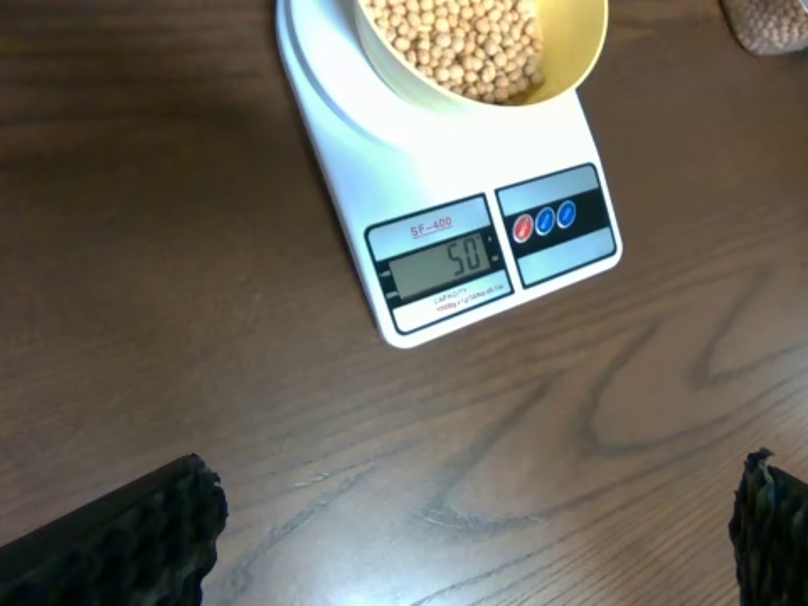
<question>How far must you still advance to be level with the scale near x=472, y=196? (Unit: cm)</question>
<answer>~21.1 centimeters</answer>
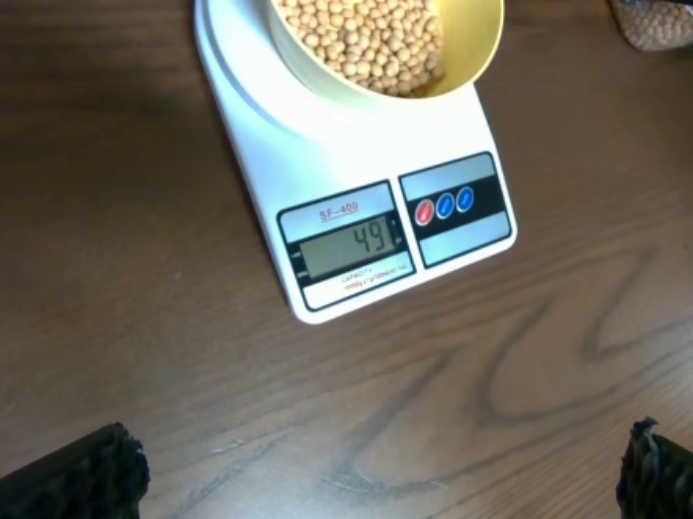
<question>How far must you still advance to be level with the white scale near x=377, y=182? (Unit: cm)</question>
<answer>~21.1 centimeters</answer>
